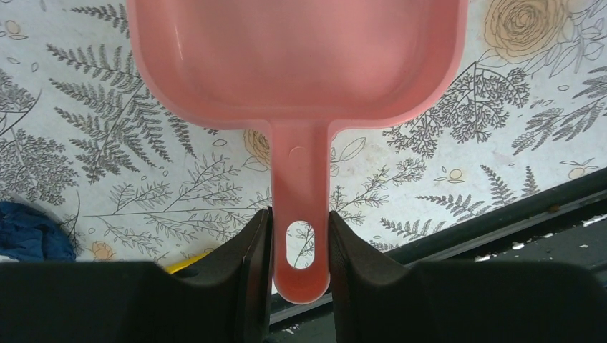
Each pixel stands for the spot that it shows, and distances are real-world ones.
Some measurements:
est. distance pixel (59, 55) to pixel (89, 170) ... 7.5 centimetres
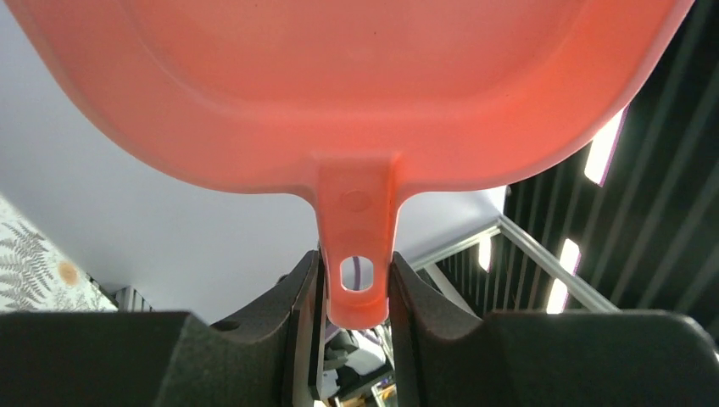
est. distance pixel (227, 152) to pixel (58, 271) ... 61.8 centimetres
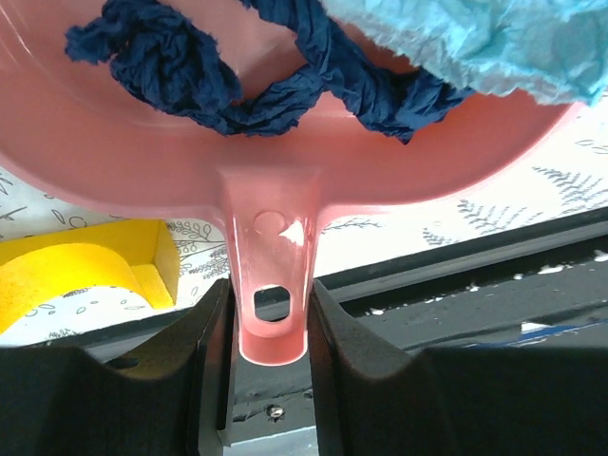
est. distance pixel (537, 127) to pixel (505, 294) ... 14.6 centimetres
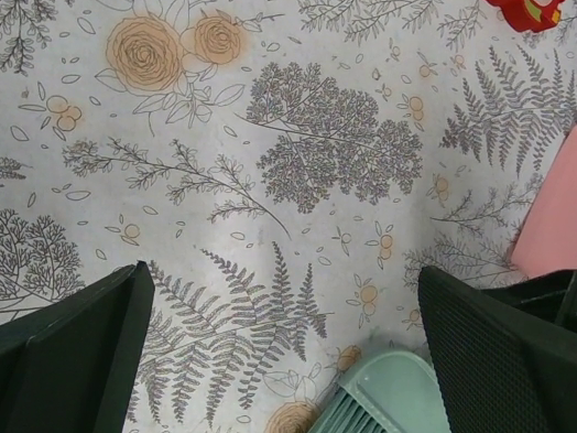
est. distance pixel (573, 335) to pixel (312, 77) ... 22.9 centimetres
